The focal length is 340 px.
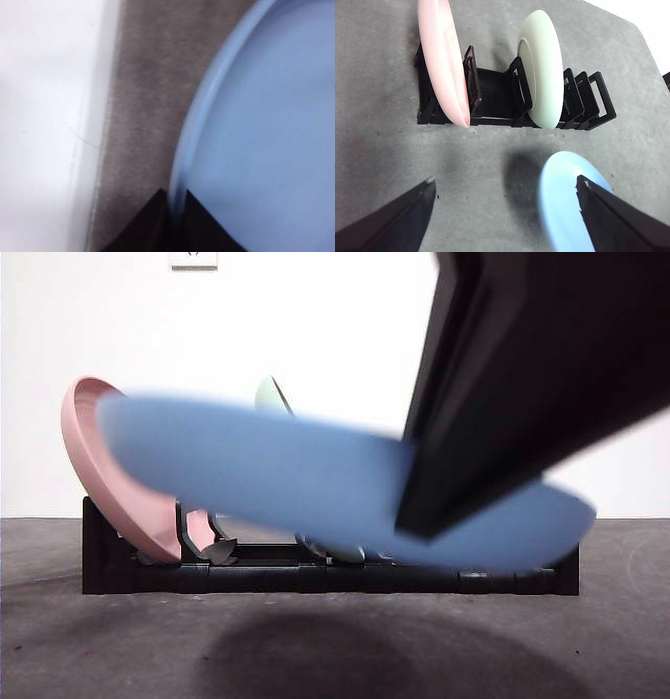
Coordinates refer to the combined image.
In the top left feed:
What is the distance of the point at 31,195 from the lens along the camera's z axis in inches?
7.32

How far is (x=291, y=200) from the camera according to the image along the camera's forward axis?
0.574ft

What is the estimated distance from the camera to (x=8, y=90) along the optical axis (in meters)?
0.18

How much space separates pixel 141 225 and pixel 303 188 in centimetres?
11.4

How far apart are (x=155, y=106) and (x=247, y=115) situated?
0.08 meters

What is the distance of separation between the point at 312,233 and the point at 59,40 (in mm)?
178

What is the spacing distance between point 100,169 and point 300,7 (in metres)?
0.14

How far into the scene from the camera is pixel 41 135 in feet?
0.62

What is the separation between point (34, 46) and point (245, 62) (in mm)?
118

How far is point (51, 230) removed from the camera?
0.621 ft

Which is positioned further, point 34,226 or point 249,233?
point 34,226

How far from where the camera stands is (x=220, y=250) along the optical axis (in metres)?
0.08

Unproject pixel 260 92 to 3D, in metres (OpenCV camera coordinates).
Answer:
(0.042, -0.015, 0.151)

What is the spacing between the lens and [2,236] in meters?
0.18

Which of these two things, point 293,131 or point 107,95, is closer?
point 293,131

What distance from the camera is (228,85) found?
5.53 inches

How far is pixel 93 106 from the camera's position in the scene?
0.20 metres

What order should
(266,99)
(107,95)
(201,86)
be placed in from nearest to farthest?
(201,86) < (266,99) < (107,95)

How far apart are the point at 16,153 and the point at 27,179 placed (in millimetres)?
15

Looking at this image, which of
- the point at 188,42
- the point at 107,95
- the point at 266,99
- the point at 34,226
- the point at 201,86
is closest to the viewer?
the point at 201,86

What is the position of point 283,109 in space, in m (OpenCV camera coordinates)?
(0.055, -0.008, 0.160)

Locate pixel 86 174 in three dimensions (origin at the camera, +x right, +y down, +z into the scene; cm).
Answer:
(-4.7, 2.8, 19.9)

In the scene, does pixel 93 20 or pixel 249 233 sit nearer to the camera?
pixel 249 233
